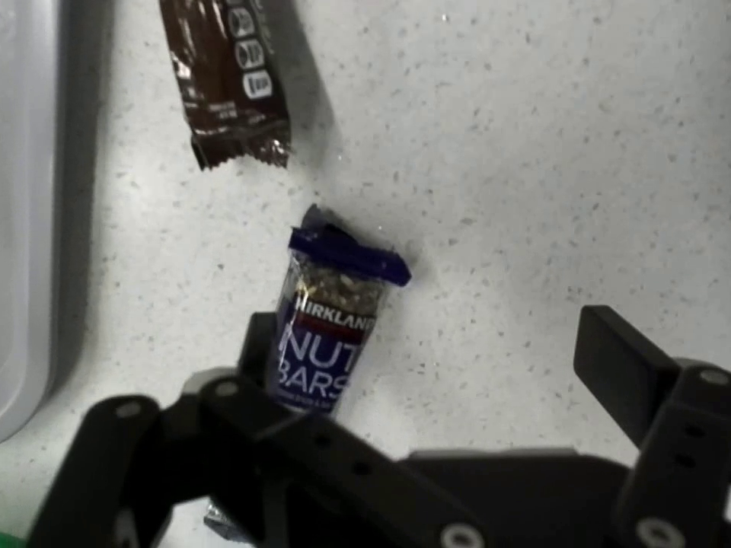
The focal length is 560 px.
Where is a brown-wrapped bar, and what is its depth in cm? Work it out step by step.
Position in the image: (231, 84)
Edges: (181, 93), (277, 69)
Apparent size = √((277 − 181)² + (93 − 69)²) = 99 px
Real size ≈ 3.1 cm
Depth = focal length × real size ÷ apparent size = 560 × 3.1 ÷ 99 = 17.5 cm
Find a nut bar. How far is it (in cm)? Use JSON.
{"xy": [325, 336], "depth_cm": 20.3}
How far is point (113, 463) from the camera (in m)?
0.091
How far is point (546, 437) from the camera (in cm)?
24.7
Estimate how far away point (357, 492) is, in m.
0.077
